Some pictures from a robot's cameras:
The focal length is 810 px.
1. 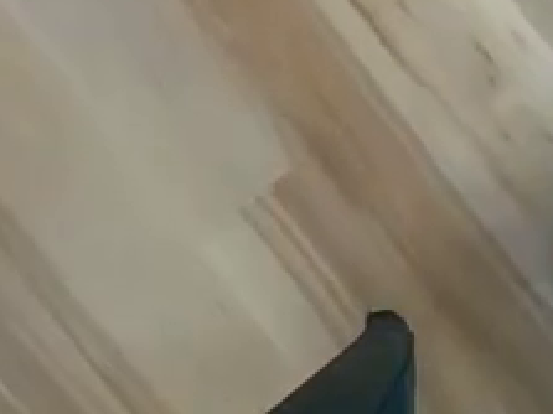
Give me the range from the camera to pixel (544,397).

24.5 cm

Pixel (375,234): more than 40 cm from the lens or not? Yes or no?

no

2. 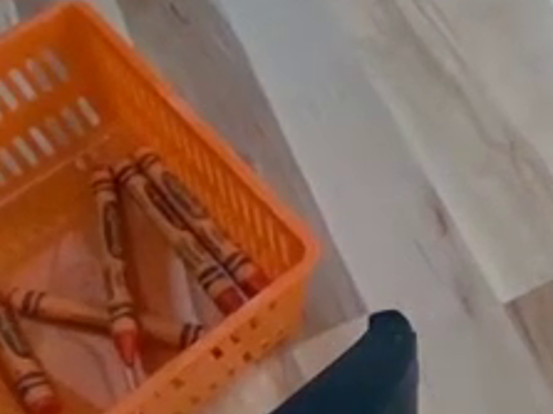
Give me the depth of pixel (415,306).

28.6 cm

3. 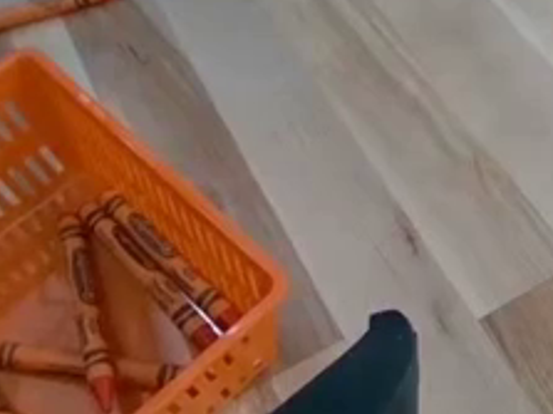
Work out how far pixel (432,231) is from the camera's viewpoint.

30.5 cm

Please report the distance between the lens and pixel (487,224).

30.1 cm

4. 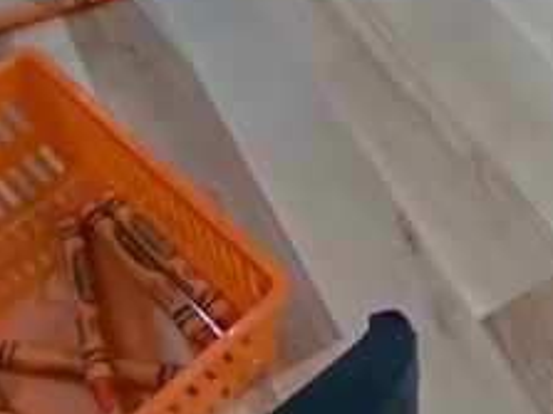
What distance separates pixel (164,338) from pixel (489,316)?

11.7 cm

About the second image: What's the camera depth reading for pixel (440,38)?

35.0 cm

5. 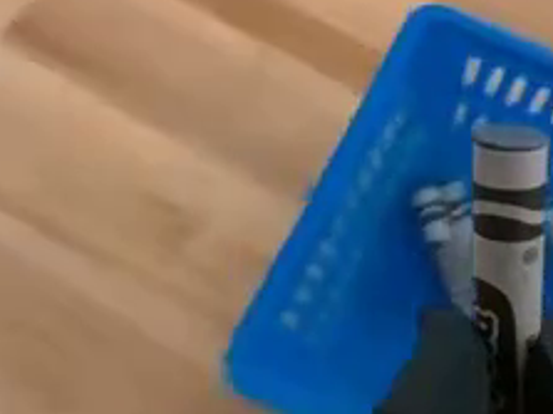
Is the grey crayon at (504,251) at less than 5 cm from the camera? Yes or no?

no

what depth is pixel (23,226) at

27.4 cm

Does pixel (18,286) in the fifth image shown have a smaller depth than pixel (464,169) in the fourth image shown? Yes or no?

yes

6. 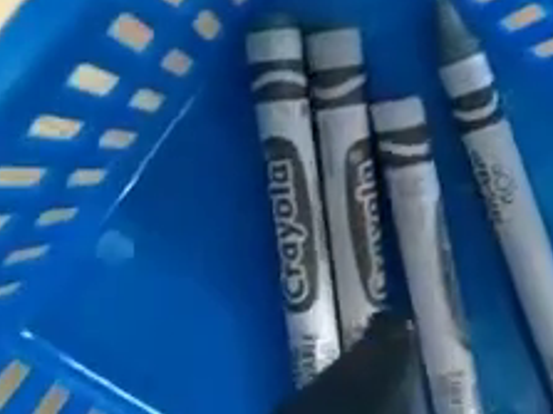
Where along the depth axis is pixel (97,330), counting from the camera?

14.2 cm

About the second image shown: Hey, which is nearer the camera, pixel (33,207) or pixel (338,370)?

pixel (338,370)

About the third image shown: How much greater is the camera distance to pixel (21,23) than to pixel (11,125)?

8.9 cm

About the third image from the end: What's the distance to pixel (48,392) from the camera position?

30.4 cm

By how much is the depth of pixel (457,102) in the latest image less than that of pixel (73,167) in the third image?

21.5 cm

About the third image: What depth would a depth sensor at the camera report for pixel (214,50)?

38.2 cm

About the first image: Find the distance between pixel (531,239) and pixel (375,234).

5.2 cm

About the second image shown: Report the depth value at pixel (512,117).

32.0 cm

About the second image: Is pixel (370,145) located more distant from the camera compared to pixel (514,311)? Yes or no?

yes

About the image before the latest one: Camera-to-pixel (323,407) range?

19.0 cm

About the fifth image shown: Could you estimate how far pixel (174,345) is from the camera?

25.7 cm

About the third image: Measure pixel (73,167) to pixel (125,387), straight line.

10.0 cm

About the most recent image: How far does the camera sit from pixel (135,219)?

14.0 cm

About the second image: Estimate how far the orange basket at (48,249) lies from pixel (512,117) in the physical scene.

18.8 cm

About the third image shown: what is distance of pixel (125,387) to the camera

29.4 cm

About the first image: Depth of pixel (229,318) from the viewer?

25.1 cm

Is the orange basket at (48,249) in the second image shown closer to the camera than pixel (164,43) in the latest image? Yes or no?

no

